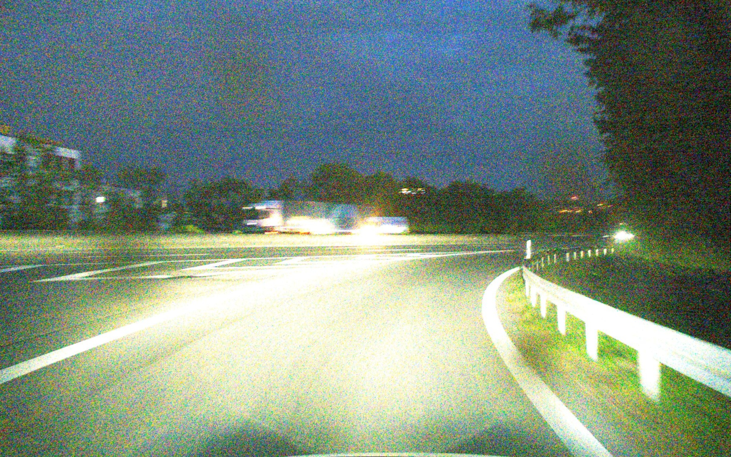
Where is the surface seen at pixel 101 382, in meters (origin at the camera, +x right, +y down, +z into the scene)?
(-2.45, 1.37, 5.59)

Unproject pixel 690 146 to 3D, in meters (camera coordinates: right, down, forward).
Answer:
(6.01, -1.41, 11.58)

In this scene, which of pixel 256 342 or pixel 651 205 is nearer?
pixel 256 342

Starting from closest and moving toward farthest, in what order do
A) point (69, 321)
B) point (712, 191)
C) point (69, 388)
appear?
point (69, 388) < point (69, 321) < point (712, 191)

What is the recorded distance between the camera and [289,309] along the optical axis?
35.8 ft

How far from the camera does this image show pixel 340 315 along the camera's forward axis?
411 inches

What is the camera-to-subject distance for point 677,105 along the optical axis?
10669mm

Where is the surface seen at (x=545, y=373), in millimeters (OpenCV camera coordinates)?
(1922, 1566, 6794)

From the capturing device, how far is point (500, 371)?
22.2ft

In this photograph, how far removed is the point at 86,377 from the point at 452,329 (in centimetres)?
555

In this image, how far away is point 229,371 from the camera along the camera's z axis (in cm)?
624

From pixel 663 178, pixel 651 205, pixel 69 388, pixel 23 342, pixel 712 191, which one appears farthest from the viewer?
pixel 651 205

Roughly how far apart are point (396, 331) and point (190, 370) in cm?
367

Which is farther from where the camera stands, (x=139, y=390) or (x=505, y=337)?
(x=505, y=337)

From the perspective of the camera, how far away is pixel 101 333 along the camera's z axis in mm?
7951

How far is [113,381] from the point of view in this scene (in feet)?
18.4

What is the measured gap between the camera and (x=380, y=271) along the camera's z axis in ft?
67.8

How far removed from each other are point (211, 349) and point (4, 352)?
214cm

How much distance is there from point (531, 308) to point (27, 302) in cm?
943

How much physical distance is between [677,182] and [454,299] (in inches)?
207

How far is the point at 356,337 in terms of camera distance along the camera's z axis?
8421mm

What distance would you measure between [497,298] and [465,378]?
8.53 meters

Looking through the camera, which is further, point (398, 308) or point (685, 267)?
point (685, 267)
